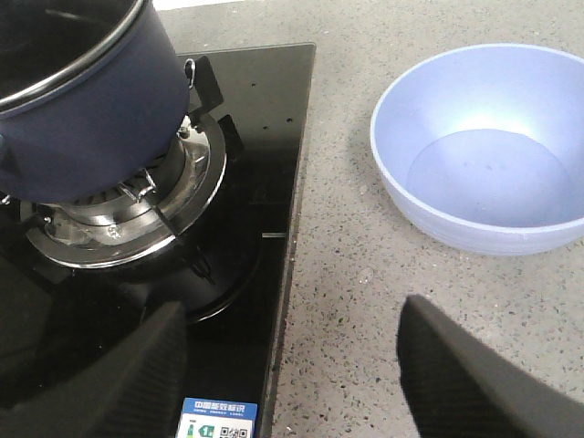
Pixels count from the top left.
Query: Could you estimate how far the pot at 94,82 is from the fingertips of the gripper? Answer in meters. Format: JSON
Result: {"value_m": 0.199}
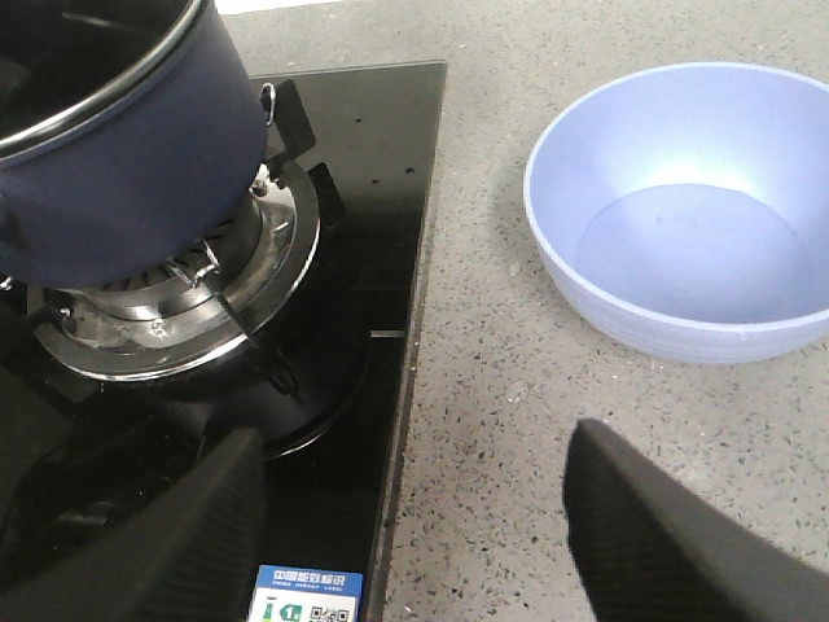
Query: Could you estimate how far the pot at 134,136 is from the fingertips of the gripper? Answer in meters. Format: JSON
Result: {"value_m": 0.200}
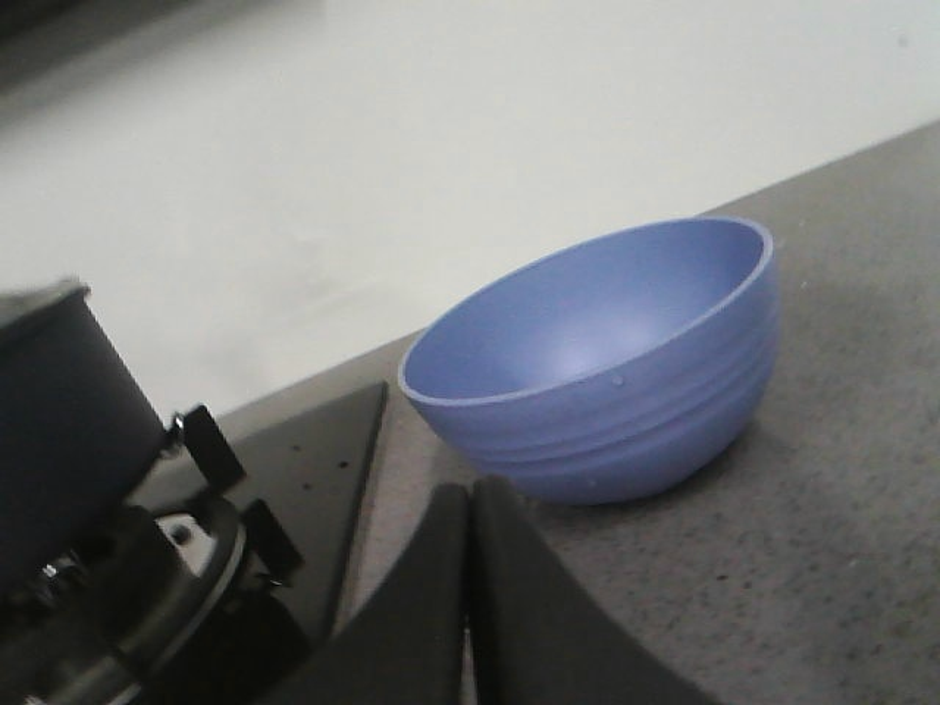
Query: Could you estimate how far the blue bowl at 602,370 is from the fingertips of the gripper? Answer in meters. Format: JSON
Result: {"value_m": 0.101}
